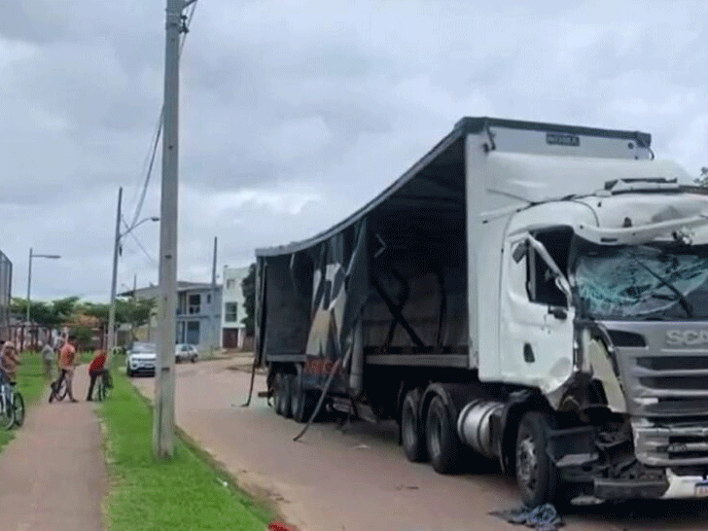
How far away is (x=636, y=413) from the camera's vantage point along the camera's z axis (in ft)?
29.1

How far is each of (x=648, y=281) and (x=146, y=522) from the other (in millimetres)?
4771

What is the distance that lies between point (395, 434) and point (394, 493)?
669 centimetres

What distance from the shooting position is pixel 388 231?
1607 centimetres

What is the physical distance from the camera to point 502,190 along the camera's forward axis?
1135 cm

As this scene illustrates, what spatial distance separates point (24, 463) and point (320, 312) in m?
5.79

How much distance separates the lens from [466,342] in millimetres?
13007

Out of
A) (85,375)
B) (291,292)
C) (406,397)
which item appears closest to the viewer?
(406,397)

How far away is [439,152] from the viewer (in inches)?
485

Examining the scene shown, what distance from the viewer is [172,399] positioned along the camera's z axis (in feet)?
42.3

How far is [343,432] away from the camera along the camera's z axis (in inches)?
740

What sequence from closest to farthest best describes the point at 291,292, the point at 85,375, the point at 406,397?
the point at 406,397 < the point at 291,292 < the point at 85,375

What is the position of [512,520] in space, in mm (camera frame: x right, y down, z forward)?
(1462, 2362, 9825)

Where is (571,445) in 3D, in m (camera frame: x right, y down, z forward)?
(1.96, 1.63, 9.57)

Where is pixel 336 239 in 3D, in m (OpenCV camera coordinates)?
(-0.27, -0.40, 16.74)

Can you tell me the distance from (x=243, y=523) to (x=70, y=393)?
17740mm

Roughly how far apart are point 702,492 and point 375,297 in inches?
337

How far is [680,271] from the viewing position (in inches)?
375

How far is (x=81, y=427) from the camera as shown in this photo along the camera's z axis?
1847 centimetres

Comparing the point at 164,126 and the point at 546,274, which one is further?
the point at 164,126

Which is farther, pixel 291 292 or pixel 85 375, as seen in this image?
pixel 85 375

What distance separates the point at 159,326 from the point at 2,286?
63.2 ft

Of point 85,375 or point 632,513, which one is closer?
point 632,513
